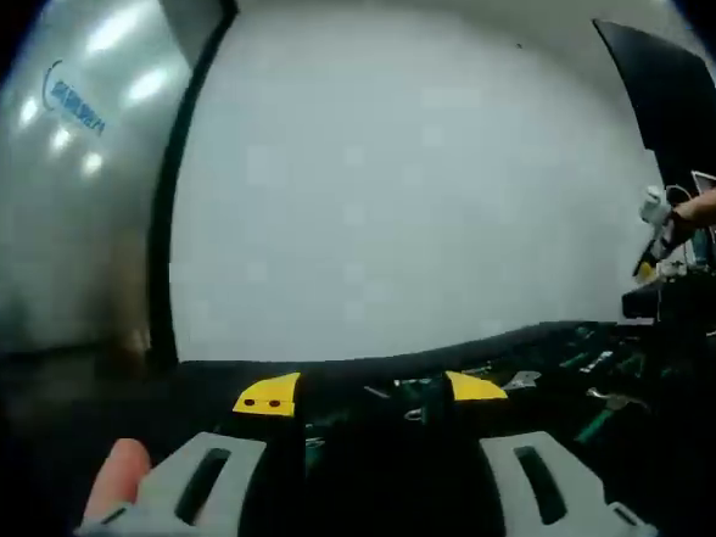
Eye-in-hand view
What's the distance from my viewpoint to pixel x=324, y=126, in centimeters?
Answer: I'd say 69.8 cm.
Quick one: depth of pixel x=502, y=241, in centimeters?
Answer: Somewhere near 73.3 cm.
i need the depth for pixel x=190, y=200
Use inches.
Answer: 25.1 in or so.
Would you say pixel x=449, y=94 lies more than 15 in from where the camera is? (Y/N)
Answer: Y
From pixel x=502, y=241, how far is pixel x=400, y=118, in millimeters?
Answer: Approximately 517 mm.
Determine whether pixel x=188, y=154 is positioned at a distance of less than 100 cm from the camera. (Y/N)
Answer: Y
